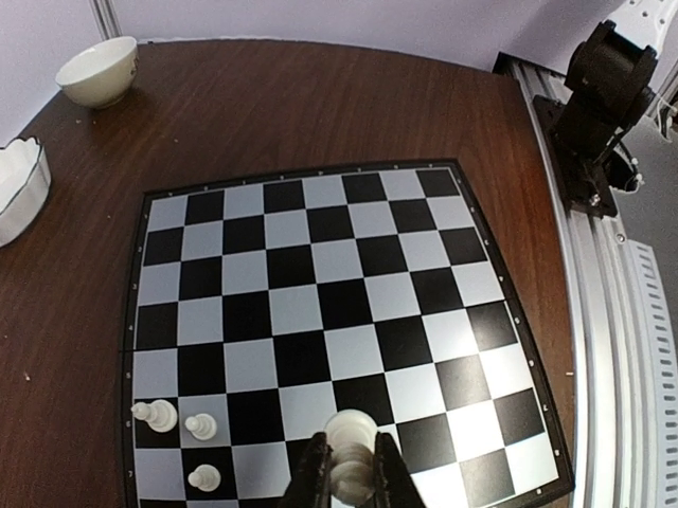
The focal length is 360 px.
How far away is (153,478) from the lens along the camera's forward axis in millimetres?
161

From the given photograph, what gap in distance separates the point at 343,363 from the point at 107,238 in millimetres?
229

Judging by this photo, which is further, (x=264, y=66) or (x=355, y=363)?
(x=264, y=66)

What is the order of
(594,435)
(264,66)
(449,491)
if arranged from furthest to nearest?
(264,66), (594,435), (449,491)

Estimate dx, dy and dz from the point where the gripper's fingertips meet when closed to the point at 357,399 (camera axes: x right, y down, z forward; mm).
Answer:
(4, 25, 102)

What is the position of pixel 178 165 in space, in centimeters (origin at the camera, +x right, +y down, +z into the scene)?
(-16.3, -9.5, 30.7)

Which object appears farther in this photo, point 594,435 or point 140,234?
point 140,234

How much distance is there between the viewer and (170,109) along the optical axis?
13.97 inches

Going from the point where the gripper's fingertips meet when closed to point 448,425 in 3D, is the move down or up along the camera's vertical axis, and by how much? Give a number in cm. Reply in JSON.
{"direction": "down", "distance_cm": 4.2}

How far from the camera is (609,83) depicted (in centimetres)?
23.5

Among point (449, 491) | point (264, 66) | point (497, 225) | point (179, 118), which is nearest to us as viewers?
point (449, 491)

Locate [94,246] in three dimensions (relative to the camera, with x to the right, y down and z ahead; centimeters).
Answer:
(-22.1, -1.6, 25.7)

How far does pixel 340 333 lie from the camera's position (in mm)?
215

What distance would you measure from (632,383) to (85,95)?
2.073 feet

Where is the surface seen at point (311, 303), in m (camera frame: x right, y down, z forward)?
(-0.023, 0.025, 0.225)

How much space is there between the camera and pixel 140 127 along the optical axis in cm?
33.9

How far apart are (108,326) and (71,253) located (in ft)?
0.304

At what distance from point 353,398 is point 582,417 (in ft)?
0.557

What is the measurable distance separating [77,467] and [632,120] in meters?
0.540

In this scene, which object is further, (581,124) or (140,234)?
(581,124)

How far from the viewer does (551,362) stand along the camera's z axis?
0.742 ft

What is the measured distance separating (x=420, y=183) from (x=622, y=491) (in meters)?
0.295

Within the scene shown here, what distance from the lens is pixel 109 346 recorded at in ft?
0.706

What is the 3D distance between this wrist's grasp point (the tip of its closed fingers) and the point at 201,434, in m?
0.122

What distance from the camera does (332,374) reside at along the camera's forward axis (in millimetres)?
202

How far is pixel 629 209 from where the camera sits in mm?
311

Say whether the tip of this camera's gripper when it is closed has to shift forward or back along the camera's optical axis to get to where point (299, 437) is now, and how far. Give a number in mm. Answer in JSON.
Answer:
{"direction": "forward", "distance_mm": 89}
